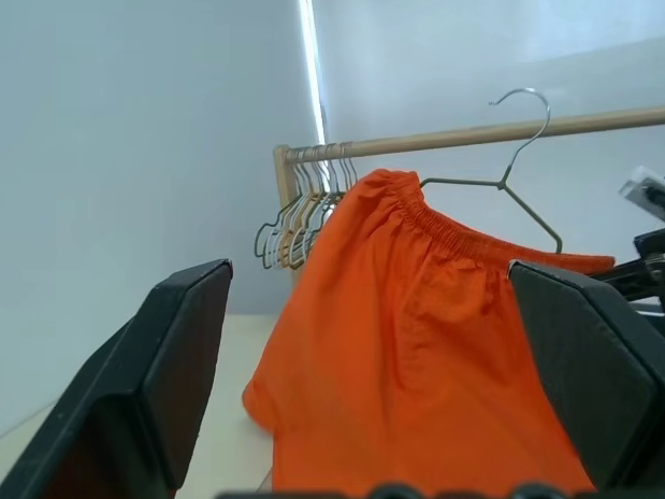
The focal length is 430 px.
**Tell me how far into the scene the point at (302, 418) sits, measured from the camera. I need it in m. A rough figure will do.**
0.37 metres

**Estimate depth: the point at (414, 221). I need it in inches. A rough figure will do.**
16 inches

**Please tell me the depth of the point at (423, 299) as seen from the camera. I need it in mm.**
368 millimetres

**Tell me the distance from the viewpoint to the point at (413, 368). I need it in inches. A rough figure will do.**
14 inches

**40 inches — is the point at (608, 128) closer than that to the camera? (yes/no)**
yes

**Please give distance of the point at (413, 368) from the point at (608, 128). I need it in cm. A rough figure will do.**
50 centimetres

